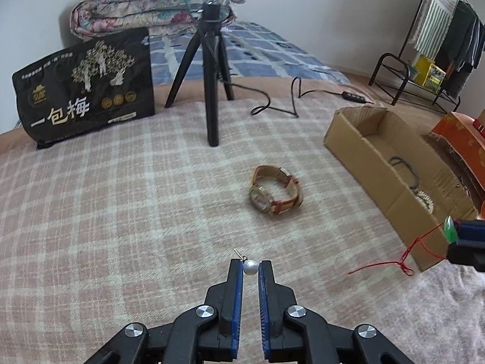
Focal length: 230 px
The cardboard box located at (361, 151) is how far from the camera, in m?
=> 0.270
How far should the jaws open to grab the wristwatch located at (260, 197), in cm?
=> 5.8
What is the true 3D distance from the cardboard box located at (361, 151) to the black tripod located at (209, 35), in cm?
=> 25.3
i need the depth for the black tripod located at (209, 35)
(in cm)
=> 23.1
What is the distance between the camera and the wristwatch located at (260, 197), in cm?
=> 24.2
